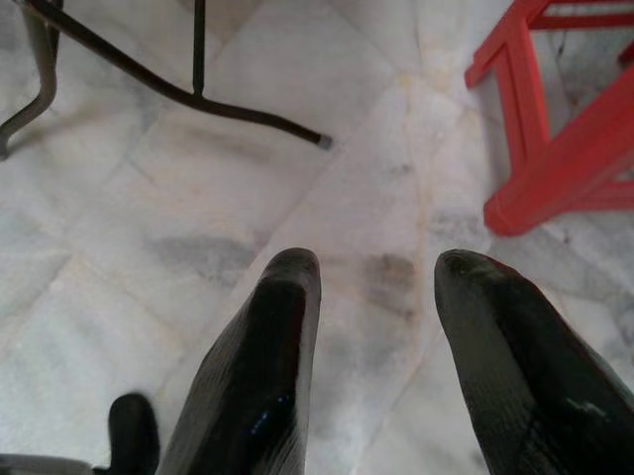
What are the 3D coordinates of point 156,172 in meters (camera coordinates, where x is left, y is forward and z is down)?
(0.310, 0.757, -0.115)

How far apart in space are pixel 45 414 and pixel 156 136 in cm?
52.3

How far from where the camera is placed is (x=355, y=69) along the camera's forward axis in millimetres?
819

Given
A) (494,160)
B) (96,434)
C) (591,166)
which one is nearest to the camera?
(591,166)

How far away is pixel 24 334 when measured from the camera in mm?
685

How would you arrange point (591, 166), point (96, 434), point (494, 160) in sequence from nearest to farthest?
point (591, 166)
point (96, 434)
point (494, 160)

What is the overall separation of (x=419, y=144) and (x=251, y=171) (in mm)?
325

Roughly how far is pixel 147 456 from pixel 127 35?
2.715 feet

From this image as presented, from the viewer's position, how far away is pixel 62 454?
2.082 feet

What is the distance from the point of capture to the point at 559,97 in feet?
2.62

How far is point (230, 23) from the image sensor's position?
2.837 ft

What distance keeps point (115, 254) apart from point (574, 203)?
761 millimetres

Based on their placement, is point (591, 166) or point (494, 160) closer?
point (591, 166)

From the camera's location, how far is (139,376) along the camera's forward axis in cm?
66.0

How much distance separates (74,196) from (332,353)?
0.56m

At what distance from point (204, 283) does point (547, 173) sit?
0.56m

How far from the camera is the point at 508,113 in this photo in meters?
0.65

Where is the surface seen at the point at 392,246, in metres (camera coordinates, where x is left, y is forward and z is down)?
(-0.132, 0.711, 0.025)

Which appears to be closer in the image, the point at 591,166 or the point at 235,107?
the point at 591,166

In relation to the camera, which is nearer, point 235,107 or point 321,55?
point 235,107

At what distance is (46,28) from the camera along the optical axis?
503 millimetres

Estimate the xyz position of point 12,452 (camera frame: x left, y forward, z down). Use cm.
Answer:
(49.1, 63.7, 35.3)

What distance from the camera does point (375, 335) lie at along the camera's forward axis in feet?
2.20
